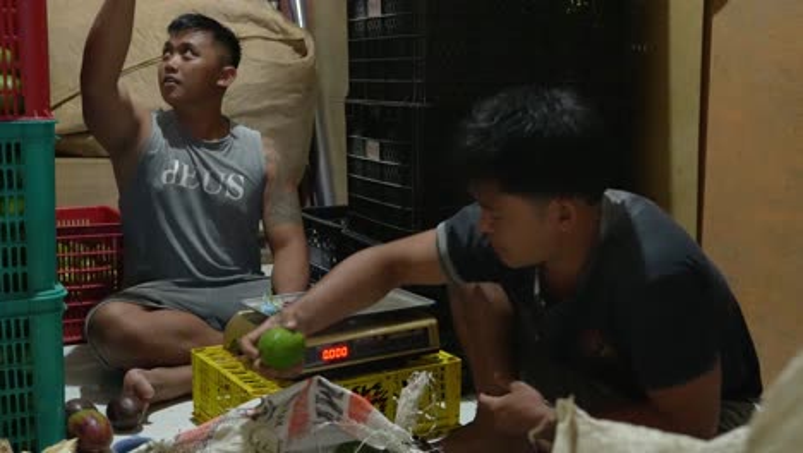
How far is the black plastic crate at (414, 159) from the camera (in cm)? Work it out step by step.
Opposite edges: (406, 105), (406, 232)
True size: about 24.5 cm
Size in pixels = 232 - 105 = 127 px
Focal length: about 990 px
Distance from the camera = focal length * true size / size in pixels = 990 * 24.5 / 127 = 191.0 cm
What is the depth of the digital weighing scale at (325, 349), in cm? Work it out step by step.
Opposite edges: (223, 341), (438, 325)
True size: about 34.0 cm
Size in pixels = sqrt((438 - 223)^2 + (341 - 325)^2) = 216 px
Distance from the camera = focal length * true size / size in pixels = 990 * 34.0 / 216 = 155.8 cm
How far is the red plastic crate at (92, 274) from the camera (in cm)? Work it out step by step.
Opposite edges: (76, 207), (80, 343)
True size: about 27.8 cm
Size in pixels = sqrt((80 - 76)^2 + (343 - 207)^2) = 136 px
Distance from the camera = focal length * true size / size in pixels = 990 * 27.8 / 136 = 202.4 cm
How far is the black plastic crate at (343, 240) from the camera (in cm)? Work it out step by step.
Opposite edges: (314, 207), (314, 281)
True size: about 16.6 cm
Size in pixels = 281 - 207 = 74 px
Distance from the camera = focal length * true size / size in pixels = 990 * 16.6 / 74 = 222.1 cm
